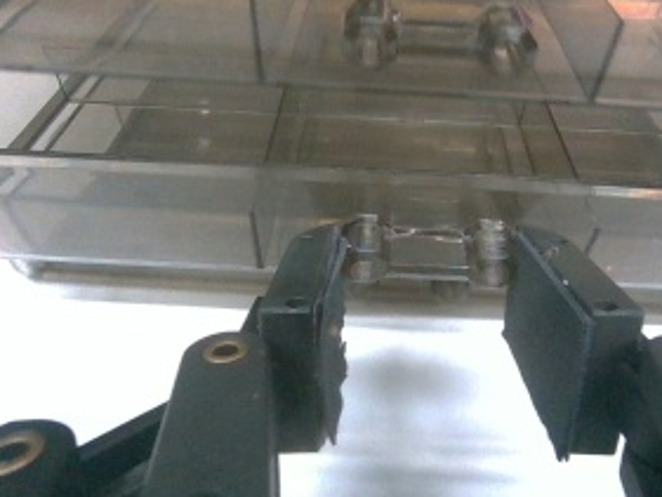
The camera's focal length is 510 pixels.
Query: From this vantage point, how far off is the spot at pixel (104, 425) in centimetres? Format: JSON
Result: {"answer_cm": 13.4}
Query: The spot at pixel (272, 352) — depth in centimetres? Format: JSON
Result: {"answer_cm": 7.2}
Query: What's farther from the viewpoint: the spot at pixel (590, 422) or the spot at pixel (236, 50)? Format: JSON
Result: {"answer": "spot at pixel (236, 50)"}
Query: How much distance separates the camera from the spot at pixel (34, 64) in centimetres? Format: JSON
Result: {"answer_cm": 9.5}
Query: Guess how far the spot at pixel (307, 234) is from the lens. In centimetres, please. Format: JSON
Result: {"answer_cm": 9.1}
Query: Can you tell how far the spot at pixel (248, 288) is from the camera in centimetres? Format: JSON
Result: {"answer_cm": 16.0}
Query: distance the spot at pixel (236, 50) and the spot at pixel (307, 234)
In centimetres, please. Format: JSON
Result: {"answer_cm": 4.3}
